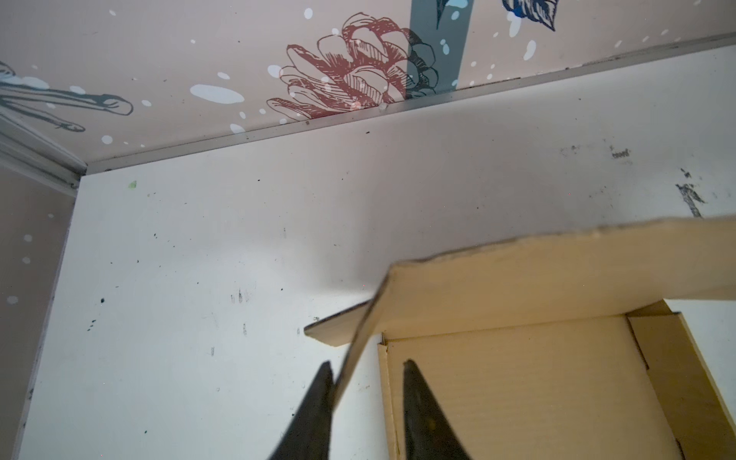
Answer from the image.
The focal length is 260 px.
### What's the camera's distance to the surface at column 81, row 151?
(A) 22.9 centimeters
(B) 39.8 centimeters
B

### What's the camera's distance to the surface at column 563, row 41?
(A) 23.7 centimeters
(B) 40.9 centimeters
B

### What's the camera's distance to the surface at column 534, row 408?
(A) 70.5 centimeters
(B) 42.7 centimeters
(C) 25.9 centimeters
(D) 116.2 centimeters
C

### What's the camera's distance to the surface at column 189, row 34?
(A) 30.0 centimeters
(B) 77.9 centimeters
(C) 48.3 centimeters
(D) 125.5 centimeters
A

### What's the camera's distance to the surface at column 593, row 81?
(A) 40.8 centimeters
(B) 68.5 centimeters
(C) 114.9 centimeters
A

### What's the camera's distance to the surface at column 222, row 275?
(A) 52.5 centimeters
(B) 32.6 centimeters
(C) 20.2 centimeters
B

